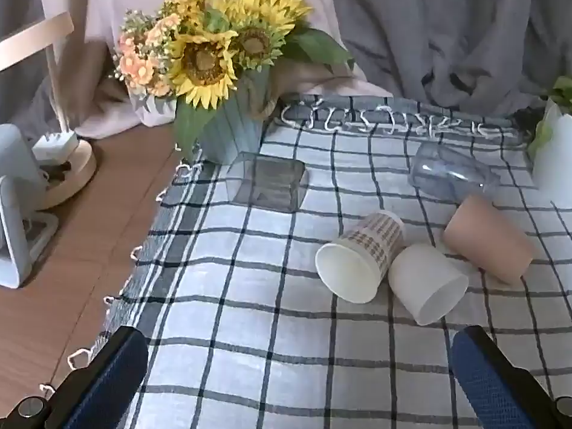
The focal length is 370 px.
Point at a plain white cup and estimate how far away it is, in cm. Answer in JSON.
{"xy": [427, 283], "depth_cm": 32.9}
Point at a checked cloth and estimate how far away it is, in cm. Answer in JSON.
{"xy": [292, 357], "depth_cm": 34.1}
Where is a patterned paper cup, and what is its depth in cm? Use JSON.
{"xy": [360, 255], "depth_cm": 34.3}
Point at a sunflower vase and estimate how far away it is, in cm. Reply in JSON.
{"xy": [231, 79], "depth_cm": 38.4}
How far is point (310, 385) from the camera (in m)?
0.32
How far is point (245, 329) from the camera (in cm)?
36.5
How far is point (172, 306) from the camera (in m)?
0.38
